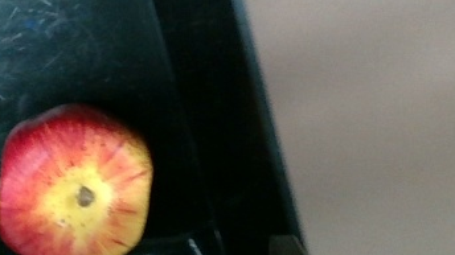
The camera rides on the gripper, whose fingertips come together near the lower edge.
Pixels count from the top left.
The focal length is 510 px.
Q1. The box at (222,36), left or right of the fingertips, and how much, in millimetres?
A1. 36mm right

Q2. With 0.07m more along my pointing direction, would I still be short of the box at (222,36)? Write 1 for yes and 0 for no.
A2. 0

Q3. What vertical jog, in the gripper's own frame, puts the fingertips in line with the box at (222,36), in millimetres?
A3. 67mm up

